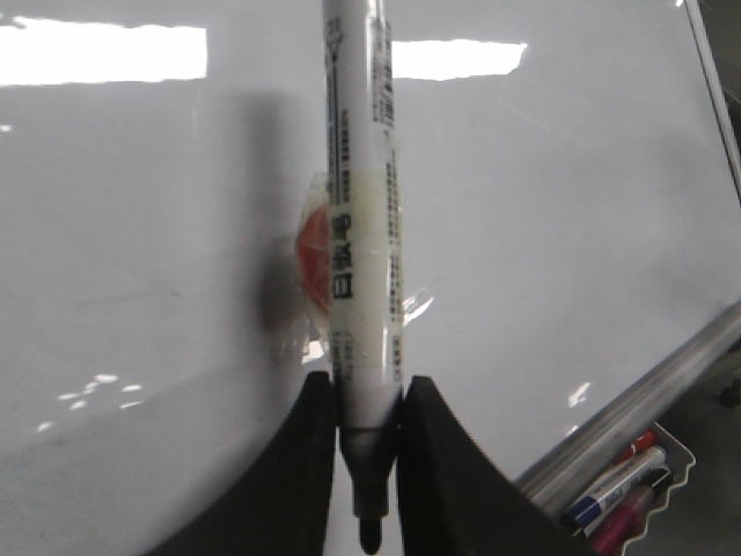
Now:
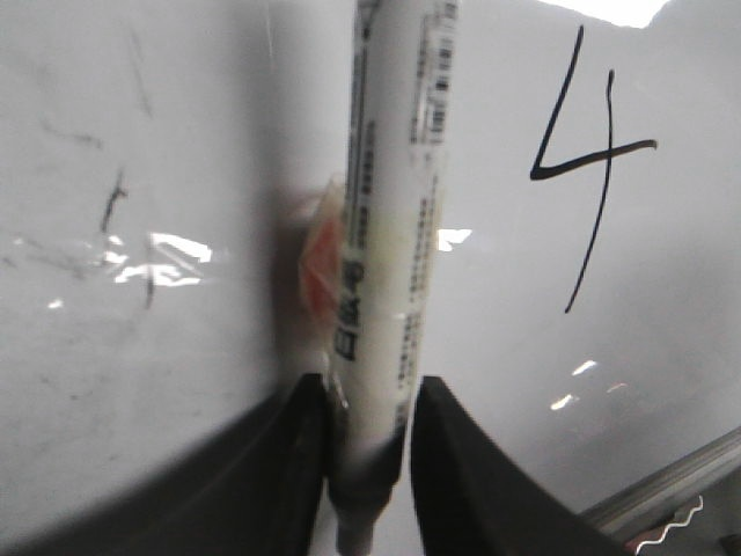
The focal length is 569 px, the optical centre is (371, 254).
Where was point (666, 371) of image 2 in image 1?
[565, 317]
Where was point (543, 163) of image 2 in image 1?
hidden
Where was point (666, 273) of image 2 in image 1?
[528, 229]
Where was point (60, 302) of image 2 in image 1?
out of view
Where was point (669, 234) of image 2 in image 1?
[517, 194]
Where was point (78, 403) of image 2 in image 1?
out of view
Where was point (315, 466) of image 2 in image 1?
on the gripper
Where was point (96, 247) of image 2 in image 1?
out of view
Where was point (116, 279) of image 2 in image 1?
out of view
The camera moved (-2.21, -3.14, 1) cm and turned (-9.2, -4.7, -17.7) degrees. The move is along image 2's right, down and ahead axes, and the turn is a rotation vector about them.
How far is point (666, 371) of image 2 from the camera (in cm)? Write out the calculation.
In image 1: (565, 317)
Lens distortion: small
Corrected for the turn = (565, 317) rotated by (9.2, 4.7, 17.7) degrees = (600, 291)
Parallax in y = 291 - 371 = -80 px
Pixels from centre = 291 - 254 = 37 px
Depth = (focal length × move down - pixels from centre × move ahead) / parallax = (569 × (-3.14) - 37 × 1) / (-80) = (-1786.66 - 37) / (-80) = -1823.66 / (-80) = 22.8 cm
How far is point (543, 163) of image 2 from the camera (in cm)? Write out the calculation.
In image 1: hidden, so can't triangulate
Estimated depth ≈ 16.6 cm
